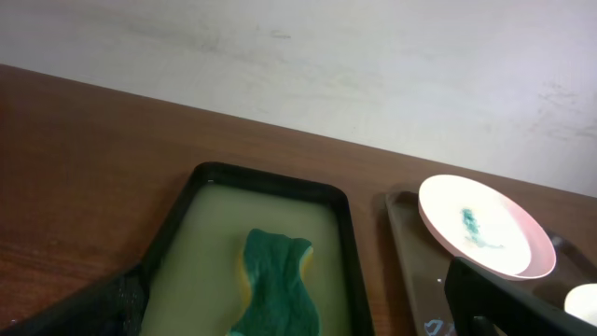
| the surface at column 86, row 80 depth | 598 millimeters |
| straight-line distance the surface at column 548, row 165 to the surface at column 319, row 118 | 517 millimeters |
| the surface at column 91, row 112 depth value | 501 millimeters |
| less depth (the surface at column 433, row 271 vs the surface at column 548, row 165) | the surface at column 433, row 271 |
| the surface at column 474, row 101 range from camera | 597 millimeters |
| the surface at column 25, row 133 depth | 410 millimeters |
